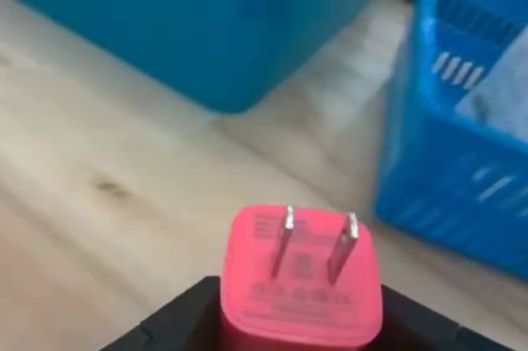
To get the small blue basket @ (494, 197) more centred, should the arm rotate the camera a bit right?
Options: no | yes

yes

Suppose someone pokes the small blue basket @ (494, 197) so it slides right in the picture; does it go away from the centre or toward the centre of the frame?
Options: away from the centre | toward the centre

away from the centre

